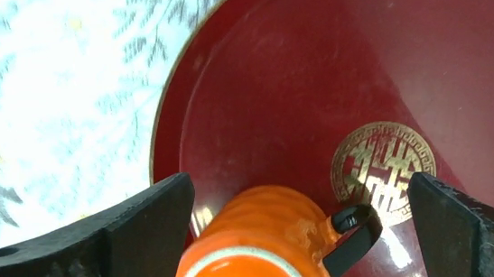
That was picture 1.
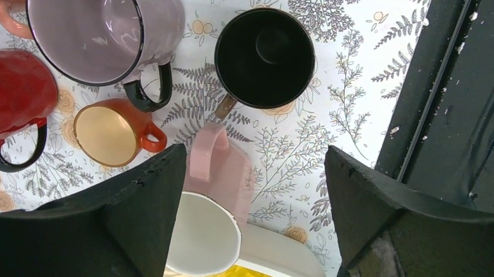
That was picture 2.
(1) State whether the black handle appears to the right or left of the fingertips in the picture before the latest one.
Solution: right
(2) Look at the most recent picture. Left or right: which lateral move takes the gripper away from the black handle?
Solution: right
